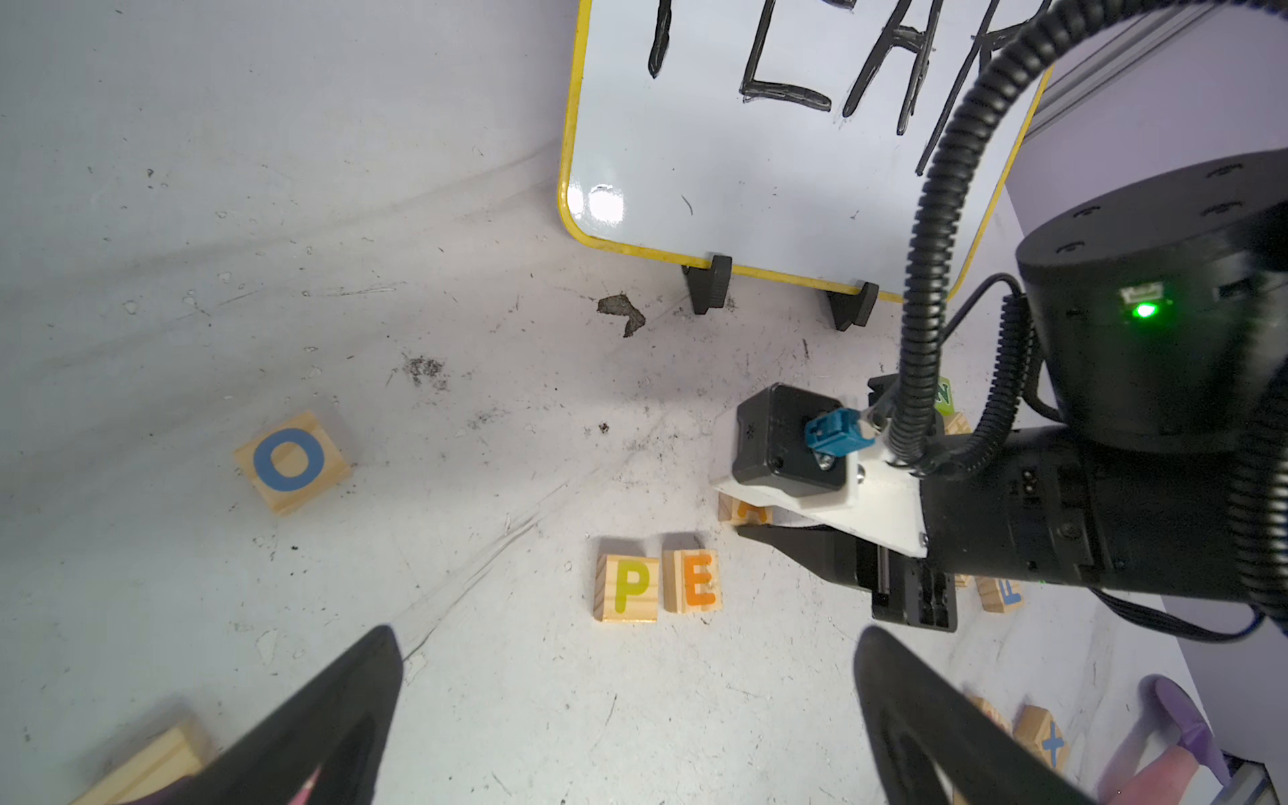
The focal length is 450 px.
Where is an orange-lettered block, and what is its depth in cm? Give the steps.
Location: (691, 585)
Edges: (663, 582), (719, 580)
Apparent span = sqrt((719 - 663)**2 + (582 - 580)**2) = 56 px
Physical span ~ 3.1 cm
Distance from the camera = focal length * physical span / apparent span = 450 * 3.1 / 56 = 24.9 cm
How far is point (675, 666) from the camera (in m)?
0.243
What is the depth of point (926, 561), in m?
0.193
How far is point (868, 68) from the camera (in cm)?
28.6
